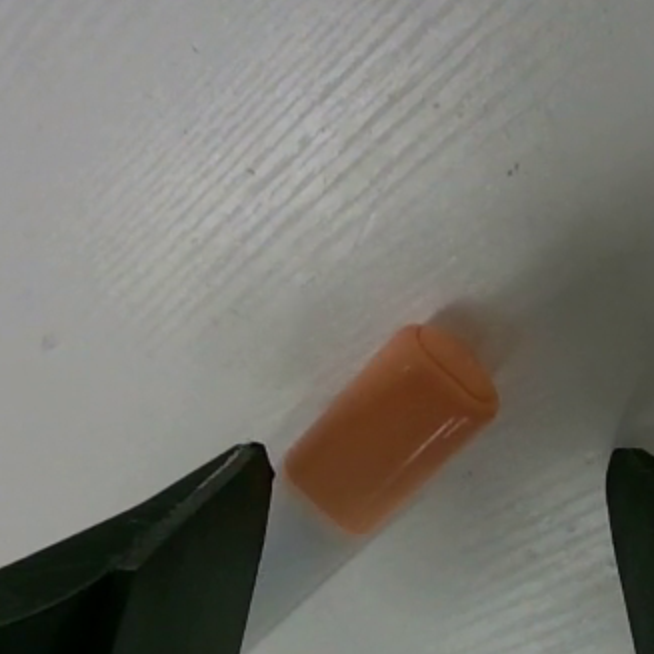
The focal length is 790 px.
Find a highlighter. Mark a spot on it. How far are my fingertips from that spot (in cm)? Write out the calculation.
Where the fingertips would meet: pixel (435, 465), depth ≈ 14.9 cm
Highlighter: pixel (393, 429), depth ≈ 14.4 cm
Forward = object depth − fingertip depth = 14.4 − 14.9 = -0.5 cm
Right of the fingertips ≈ -0.8 cm
Down from the fingertips ≈ -0.7 cm
Distance = √(forward² + right² + down²) = √((-0.5)² + (-0.8)² + (-0.7)²) = 1.2 cm
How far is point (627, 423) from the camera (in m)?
0.148
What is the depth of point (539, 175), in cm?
13.7
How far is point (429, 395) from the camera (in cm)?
14.1
